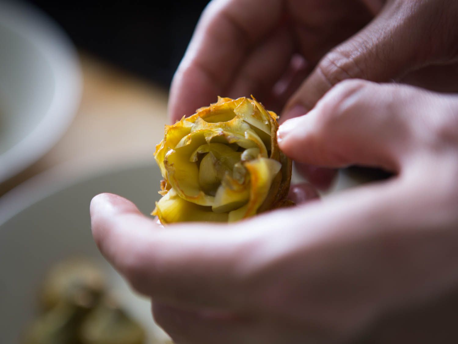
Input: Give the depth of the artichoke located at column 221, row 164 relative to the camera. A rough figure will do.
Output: 19 cm
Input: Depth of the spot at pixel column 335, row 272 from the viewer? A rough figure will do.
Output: 15 cm
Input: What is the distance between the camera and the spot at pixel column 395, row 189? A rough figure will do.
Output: 15 cm
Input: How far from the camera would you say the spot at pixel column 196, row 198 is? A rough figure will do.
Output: 19 cm
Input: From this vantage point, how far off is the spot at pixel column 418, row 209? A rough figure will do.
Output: 15 cm
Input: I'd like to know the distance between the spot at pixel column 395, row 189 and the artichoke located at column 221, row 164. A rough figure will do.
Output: 6 cm
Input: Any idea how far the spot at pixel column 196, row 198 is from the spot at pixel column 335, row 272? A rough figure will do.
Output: 5 cm
